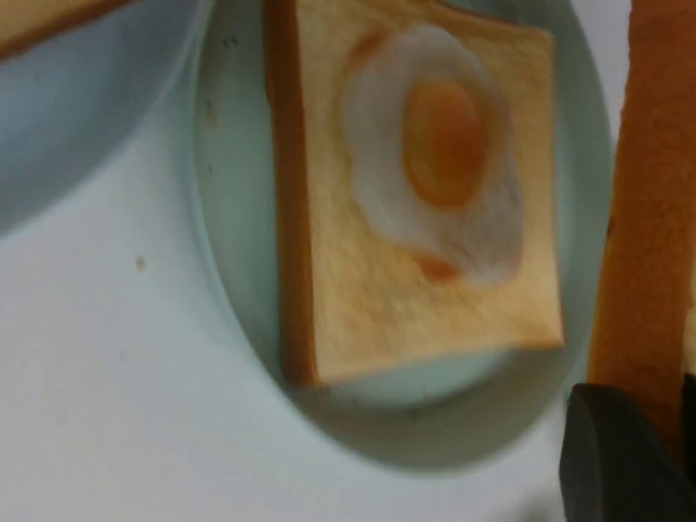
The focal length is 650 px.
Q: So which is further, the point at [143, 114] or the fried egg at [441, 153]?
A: Farther: the fried egg at [441, 153]
